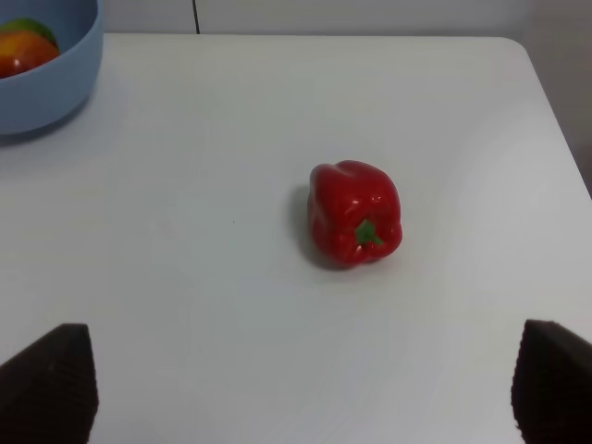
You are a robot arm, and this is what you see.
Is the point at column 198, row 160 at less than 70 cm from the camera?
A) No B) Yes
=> B
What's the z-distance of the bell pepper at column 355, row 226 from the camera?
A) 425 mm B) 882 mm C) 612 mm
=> A
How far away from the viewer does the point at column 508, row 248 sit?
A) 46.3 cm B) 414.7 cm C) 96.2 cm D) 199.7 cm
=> A
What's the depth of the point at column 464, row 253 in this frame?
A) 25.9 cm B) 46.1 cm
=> B
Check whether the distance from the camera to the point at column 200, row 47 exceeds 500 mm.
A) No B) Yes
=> B
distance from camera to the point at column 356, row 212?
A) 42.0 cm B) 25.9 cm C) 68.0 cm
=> A
